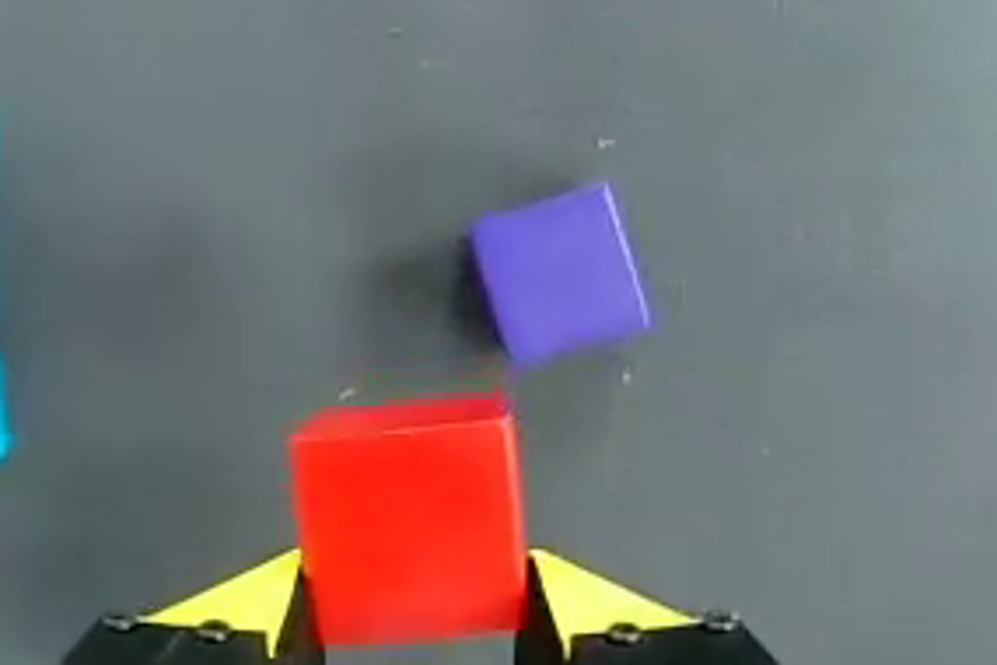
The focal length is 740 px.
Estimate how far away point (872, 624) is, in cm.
16.4
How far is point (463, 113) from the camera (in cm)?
17.1
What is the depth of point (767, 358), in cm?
16.6
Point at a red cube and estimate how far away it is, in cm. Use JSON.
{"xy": [407, 512], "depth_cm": 9.2}
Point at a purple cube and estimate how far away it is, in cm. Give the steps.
Pixel: (561, 274)
Endpoints: (479, 298), (630, 254)
Apparent size = √((630 - 479)² + (298 - 254)²) = 157 px
True size ≈ 3.1 cm
Depth = focal length · true size / apparent size = 740 · 3.1 / 157 = 14.6 cm
